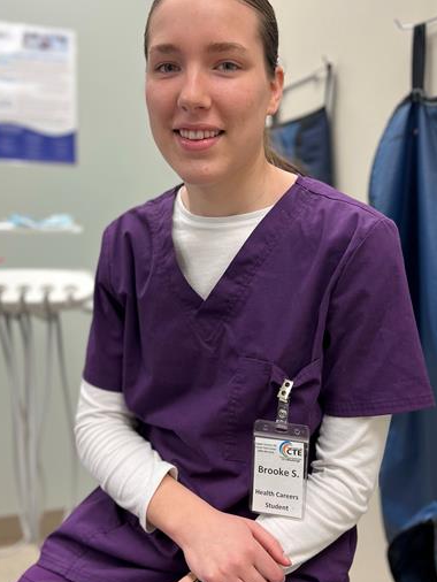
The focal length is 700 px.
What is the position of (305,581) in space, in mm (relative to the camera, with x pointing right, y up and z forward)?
(98, -328, 780)

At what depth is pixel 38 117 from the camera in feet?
6.68

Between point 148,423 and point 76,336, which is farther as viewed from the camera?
point 76,336

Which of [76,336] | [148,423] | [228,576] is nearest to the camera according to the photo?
[228,576]

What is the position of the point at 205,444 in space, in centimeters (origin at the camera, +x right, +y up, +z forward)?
(-2, -19, 85)

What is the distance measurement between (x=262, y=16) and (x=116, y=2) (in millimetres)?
1414

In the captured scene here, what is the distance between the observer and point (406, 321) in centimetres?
79

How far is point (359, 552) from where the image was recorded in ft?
4.64

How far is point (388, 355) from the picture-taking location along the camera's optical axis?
0.78m

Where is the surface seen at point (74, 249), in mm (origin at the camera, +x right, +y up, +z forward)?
(-438, 127, 2112)

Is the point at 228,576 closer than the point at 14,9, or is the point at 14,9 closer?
the point at 228,576

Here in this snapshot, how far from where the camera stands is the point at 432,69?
1.15 metres

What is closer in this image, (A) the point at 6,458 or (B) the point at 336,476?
(B) the point at 336,476

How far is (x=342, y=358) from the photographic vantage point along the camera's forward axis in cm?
79

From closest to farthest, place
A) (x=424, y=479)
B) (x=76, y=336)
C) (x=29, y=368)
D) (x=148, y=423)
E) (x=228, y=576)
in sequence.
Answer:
(x=228, y=576), (x=148, y=423), (x=424, y=479), (x=29, y=368), (x=76, y=336)

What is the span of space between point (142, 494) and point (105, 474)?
77 millimetres

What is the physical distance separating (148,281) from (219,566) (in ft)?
1.19

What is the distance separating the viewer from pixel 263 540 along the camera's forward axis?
0.76 metres

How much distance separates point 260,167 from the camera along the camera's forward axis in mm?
883

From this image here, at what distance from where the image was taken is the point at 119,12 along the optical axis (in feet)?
6.85

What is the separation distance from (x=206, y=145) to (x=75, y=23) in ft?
4.72

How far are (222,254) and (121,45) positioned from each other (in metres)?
1.43

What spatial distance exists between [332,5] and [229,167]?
77 centimetres
